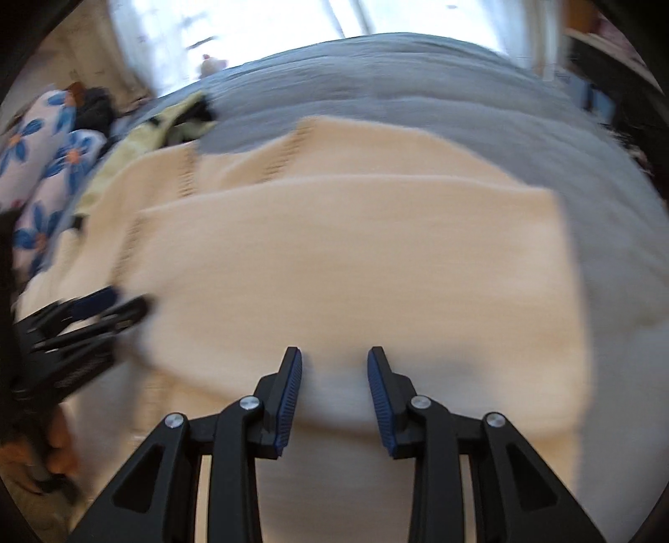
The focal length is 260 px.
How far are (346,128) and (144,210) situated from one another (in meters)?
0.241

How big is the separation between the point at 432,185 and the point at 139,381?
0.262 meters

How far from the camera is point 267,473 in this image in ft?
0.330

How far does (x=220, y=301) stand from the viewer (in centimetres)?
15.2

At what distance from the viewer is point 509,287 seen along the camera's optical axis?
0.411ft

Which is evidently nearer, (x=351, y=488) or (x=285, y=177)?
(x=351, y=488)

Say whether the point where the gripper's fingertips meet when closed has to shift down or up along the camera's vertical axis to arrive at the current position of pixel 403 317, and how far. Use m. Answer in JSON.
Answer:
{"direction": "up", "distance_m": 0.021}

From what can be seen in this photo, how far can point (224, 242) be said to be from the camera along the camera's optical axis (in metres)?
0.177

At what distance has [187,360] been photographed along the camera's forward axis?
0.135 m

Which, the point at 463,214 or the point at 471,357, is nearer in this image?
the point at 471,357

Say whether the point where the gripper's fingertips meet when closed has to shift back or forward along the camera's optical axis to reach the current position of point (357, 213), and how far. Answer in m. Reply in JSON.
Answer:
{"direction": "forward", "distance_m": 0.042}

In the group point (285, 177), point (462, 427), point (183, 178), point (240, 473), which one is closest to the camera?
point (240, 473)

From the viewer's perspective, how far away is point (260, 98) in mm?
350

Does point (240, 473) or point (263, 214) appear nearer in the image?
point (240, 473)

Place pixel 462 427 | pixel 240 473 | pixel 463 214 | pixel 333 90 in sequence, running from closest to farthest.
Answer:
pixel 240 473, pixel 462 427, pixel 463 214, pixel 333 90

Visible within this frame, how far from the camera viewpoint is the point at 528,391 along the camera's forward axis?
0.313ft

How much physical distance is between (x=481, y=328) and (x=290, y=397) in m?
0.100

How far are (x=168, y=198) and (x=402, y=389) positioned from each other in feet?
0.958

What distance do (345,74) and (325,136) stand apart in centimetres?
27.8

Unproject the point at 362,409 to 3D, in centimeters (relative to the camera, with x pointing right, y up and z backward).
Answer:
(1.2, -5.6, -10.9)

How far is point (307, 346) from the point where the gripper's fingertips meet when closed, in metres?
0.017

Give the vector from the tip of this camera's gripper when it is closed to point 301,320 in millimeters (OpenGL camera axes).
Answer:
(-19, 19, -9)

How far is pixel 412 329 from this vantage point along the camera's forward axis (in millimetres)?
126

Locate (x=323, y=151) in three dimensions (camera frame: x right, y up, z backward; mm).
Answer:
(-11, 127, -213)

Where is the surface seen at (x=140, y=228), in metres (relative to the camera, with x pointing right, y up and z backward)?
(-0.213, 0.065, -0.214)

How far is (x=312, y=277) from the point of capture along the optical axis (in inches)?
5.99

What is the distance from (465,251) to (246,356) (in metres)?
0.142
